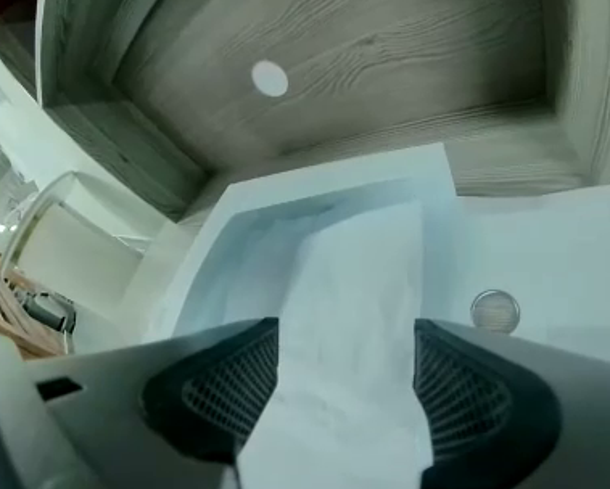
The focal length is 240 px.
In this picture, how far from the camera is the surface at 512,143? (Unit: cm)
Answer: 15.6cm
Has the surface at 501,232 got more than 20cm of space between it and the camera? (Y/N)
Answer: N
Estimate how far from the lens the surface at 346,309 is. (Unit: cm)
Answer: 18.0cm
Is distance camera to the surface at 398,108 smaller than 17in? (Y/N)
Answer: Y
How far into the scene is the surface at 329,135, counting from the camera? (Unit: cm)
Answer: 31.3cm
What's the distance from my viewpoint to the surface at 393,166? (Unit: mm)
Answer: 141mm
